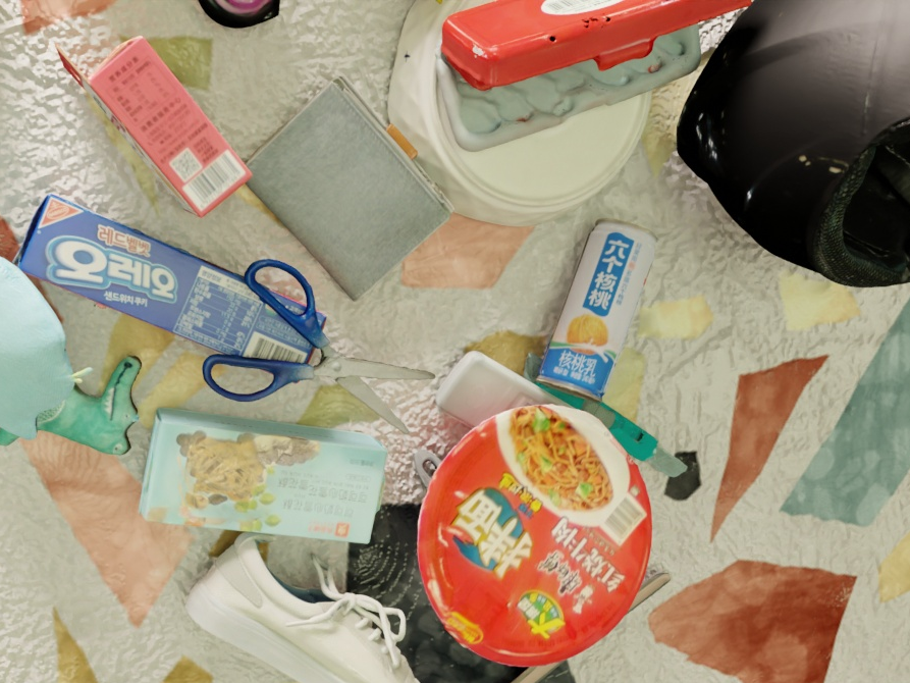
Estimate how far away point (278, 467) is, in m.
0.664
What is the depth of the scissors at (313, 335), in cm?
64.4
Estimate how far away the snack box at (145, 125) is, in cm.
59.1
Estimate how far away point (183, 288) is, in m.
0.616
